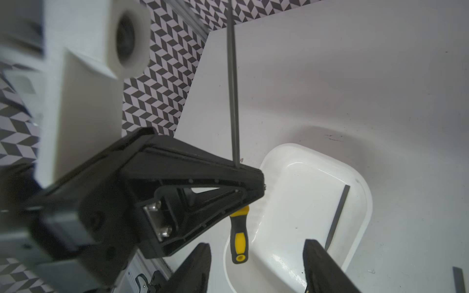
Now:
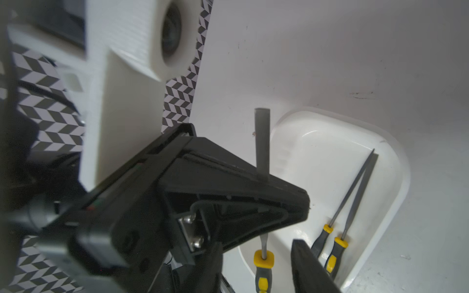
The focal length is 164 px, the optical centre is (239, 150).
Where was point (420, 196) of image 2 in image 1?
[379, 220]
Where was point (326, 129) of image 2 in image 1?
[307, 161]
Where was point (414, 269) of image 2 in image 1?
[379, 282]
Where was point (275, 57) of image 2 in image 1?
[263, 96]
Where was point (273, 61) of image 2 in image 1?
[261, 99]
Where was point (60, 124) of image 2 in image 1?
[22, 135]
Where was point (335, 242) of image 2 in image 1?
hidden
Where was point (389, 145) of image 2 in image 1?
[355, 178]
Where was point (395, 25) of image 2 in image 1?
[355, 89]
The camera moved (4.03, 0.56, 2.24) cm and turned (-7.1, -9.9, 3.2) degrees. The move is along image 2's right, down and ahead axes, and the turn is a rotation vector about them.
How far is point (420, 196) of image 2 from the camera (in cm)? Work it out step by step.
Match in image 1: (379, 220)
Lens distortion: small, but non-square pixels can throw off triangulation
Estimated depth ≈ 18.2 cm
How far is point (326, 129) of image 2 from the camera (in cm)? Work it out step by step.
Match in image 1: (307, 161)
Lens distortion: small
Corrected for the turn = (307, 161) rotated by (7.1, 9.9, -3.2) degrees = (343, 136)
Shift in x = 343 − 326 = 17 px
Pixels from centre = 343 − 239 = 104 px
Depth = (focal length × move right − pixels from centre × move ahead) ÷ shift = (164 × 4.03 − 104 × 2.24) ÷ 17 = (660.92 − 232.96) ÷ 17 = 427.96 ÷ 17 = 25.2 cm
